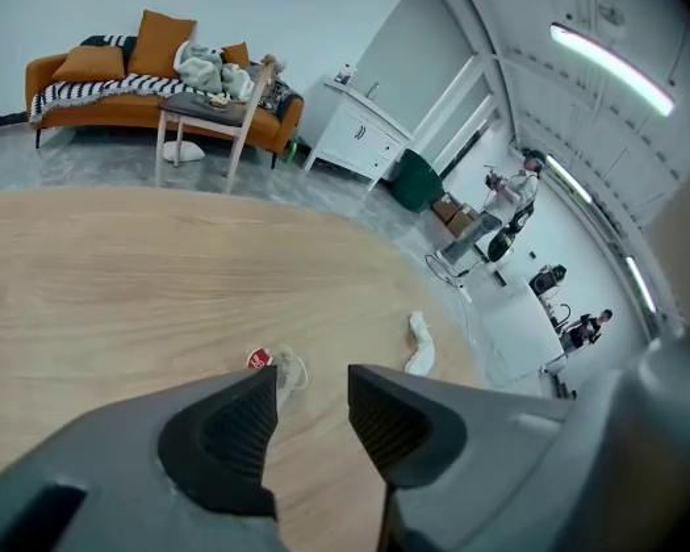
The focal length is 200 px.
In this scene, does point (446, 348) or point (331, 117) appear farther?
point (331, 117)

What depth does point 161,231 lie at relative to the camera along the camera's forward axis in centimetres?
14.9

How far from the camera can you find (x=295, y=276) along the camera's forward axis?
22.6 cm

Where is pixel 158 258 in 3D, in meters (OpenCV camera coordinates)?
(-0.172, -0.015, 0.136)

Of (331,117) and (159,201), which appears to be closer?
(159,201)

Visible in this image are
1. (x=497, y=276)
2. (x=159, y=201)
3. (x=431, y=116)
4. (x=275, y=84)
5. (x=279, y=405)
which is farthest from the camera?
(x=497, y=276)

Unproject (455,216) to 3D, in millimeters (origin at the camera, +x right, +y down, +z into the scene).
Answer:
(2394, -1248, 3979)

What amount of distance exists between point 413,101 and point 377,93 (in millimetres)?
680

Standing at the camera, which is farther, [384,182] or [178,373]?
[384,182]

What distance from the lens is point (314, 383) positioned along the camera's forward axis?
0.539ft

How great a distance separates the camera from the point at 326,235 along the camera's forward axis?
0.316 metres

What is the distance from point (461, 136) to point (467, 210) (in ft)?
4.895

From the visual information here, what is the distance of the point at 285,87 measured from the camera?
40.43 inches

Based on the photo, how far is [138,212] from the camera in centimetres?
14.1

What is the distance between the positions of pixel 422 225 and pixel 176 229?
2996mm

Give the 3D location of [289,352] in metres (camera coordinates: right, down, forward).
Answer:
(-0.042, 0.061, 0.148)

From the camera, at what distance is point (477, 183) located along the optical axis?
4156 mm

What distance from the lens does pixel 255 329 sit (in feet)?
0.529

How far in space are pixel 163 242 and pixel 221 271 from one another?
2.70 inches

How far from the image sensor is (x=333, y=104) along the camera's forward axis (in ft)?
4.306

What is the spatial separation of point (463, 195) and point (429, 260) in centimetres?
357.0

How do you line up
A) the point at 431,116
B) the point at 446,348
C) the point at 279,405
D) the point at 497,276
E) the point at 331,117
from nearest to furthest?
the point at 279,405 → the point at 446,348 → the point at 331,117 → the point at 431,116 → the point at 497,276

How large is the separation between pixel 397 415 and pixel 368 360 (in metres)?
0.154
